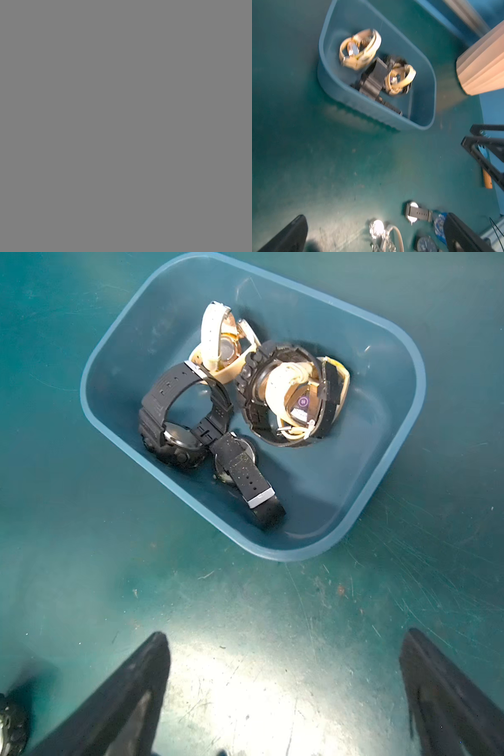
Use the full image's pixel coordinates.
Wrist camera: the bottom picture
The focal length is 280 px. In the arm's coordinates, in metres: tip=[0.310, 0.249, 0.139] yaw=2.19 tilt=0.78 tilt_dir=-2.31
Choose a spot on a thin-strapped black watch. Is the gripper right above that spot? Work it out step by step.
Thin-strapped black watch: pixel (250, 478)
Where the gripper would land: (317, 619)
Offset right in the image ≈ -0.048 m
Offset up in the image ≈ 0.097 m
Image right, in the arm's axes = (cos(yaw), sin(yaw)) = (cos(2.19), sin(2.19)) = (-0.580, 0.814)
Image up, in the arm's axes = (-sin(yaw), cos(yaw)) = (-0.814, -0.580)
Move = offset right × image right + offset up × image up = -0.048 × (-0.580, 0.814) + 0.097 × (-0.814, -0.580) = (-0.051, -0.095) m
Goal = tip + move = (0.310, 0.249) + (-0.051, -0.095) = (0.259, 0.154) m
Length of the move = √((-0.051)² + (-0.095)²) = 0.108 m
Lined up (within 0.02 m)? 0.108 ≥ 0.02, so no
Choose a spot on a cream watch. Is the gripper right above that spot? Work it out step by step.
Cream watch: pixel (224, 347)
Where the gripper would land: (317, 619)
Offset right in the image ≈ -0.070 m
Offset up in the image ≈ 0.203 m
Image right, in the arm's axes = (cos(yaw), sin(yaw)) = (cos(2.19), sin(2.19)) = (-0.580, 0.814)
Image up, in the arm's axes = (-sin(yaw), cos(yaw)) = (-0.814, -0.580)
Move = offset right × image right + offset up × image up = -0.070 × (-0.580, 0.814) + 0.203 × (-0.814, -0.580) = (-0.125, -0.175) m
Goal = tip + move = (0.310, 0.249) + (-0.125, -0.175) = (0.185, 0.074) m
Length of the move = √((-0.125)² + (-0.175)²) = 0.215 m
Lined up (within 0.02 m)? 0.215 ≥ 0.02, so no
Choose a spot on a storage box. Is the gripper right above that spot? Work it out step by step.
Storage box: pixel (363, 449)
Where the gripper would land: (317, 619)
Offset right in the image ≈ 0.042 m
Offset up in the image ≈ 0.124 m
Image right, in the arm's axes = (cos(yaw), sin(yaw)) = (cos(2.19), sin(2.19)) = (-0.580, 0.814)
Image up, in the arm's axes = (-sin(yaw), cos(yaw)) = (-0.814, -0.580)
Move = offset right × image right + offset up × image up = 0.042 × (-0.580, 0.814) + 0.124 × (-0.814, -0.580) = (-0.125, -0.038) m
Goal = tip + move = (0.310, 0.249) + (-0.125, -0.038) = (0.185, 0.211) m
Length of the move = √((-0.125)² + (-0.038)²) = 0.131 m
Lined up (within 0.02 m)? 0.131 ≥ 0.02, so no
